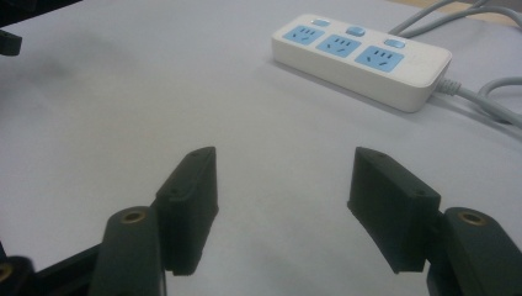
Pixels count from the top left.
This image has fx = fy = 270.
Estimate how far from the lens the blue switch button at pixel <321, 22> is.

Roughly 29.8 centimeters from the viewpoint.

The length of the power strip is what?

16.2 centimeters, roughly.

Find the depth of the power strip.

That's 23.4 centimeters.

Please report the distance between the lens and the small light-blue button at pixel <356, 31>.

Its depth is about 27.4 centimeters.

